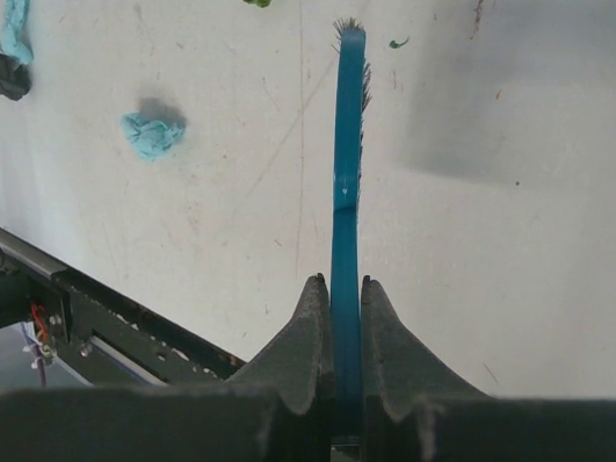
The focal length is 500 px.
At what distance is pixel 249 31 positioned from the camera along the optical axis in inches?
13.09

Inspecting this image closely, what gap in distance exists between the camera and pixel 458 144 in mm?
255

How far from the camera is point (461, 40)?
0.795ft

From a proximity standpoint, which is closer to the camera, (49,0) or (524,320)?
(524,320)

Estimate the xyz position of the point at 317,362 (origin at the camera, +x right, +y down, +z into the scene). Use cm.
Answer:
(0.2, 2.2, 8.5)

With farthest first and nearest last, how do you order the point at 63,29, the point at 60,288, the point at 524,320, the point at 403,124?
the point at 60,288 → the point at 63,29 → the point at 403,124 → the point at 524,320

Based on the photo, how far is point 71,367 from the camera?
64.9 cm

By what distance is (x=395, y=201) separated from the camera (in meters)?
0.289

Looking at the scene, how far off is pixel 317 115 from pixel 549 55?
0.461ft

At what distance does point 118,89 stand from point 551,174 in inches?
14.40

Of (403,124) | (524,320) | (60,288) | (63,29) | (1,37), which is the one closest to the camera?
(524,320)

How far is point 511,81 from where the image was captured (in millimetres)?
231

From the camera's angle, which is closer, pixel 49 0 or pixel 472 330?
pixel 472 330

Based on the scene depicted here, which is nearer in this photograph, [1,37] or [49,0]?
[49,0]

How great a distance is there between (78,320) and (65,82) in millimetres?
272

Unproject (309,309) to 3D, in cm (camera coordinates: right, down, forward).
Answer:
(0.1, 1.8, 11.4)

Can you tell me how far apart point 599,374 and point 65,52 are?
51.1 centimetres

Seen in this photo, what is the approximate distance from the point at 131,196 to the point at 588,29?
394 mm

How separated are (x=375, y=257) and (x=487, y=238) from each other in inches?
2.94

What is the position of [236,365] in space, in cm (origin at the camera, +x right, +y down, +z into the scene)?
(-6.2, 11.8, 44.9)

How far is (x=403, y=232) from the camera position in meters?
0.290

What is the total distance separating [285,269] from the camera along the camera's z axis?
363mm

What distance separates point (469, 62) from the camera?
24.2 centimetres
